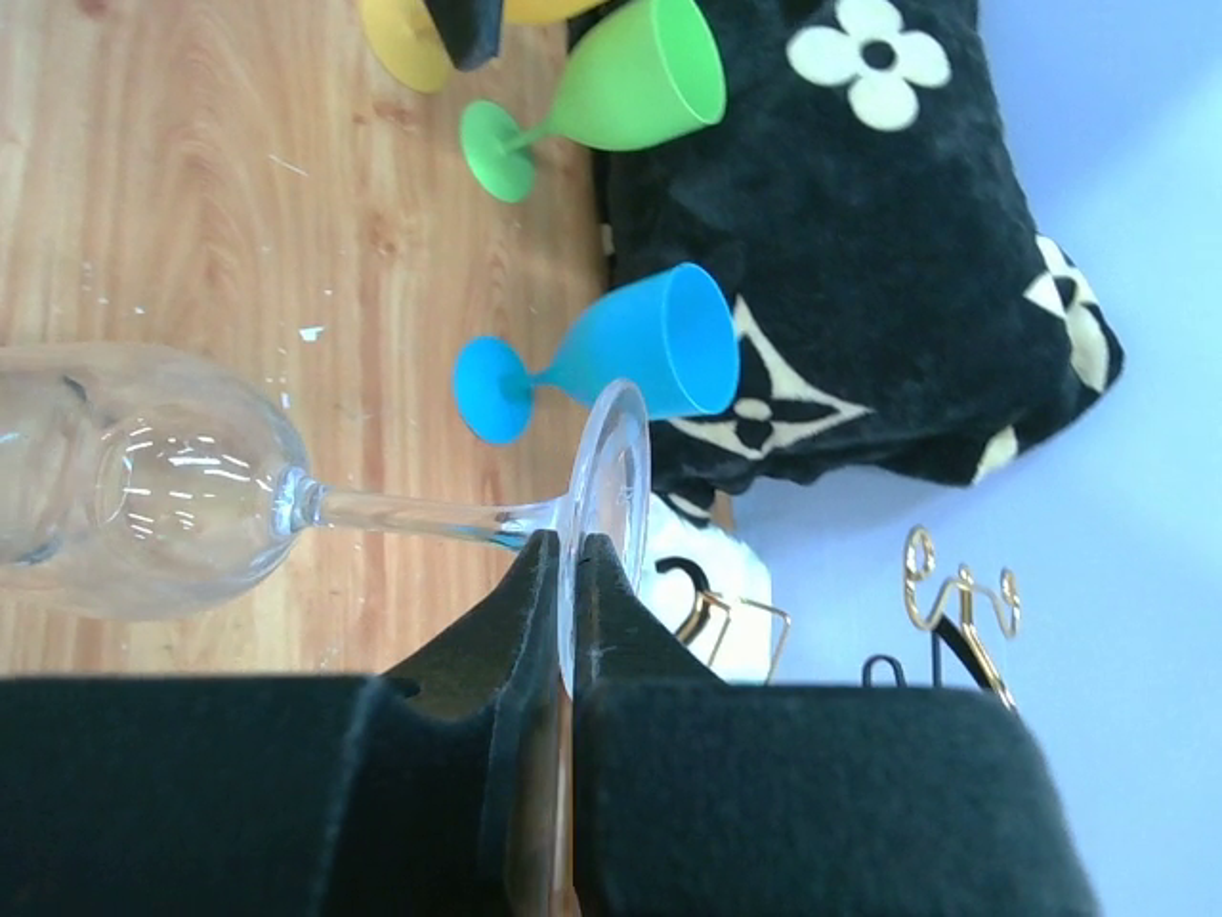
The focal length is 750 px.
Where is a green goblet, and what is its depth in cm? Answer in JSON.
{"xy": [642, 85], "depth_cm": 43.3}
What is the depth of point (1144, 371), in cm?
60.3
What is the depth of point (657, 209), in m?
0.546
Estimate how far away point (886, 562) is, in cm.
71.7
